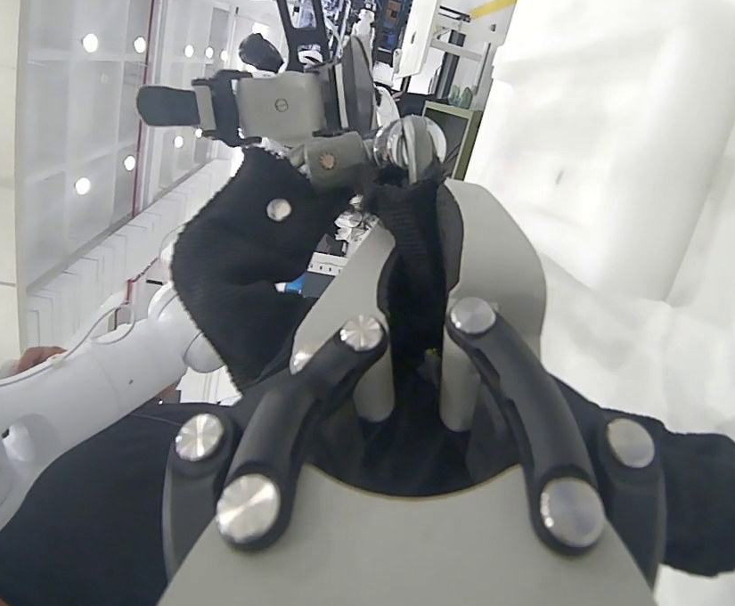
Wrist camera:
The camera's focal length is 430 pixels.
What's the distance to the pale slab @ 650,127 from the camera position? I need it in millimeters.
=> 185
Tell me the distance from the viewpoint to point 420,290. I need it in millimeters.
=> 121
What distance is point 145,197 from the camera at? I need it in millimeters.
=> 6075
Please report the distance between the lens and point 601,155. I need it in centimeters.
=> 26.2
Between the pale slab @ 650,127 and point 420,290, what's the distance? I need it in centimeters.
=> 16.4
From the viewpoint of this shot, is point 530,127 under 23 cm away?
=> no
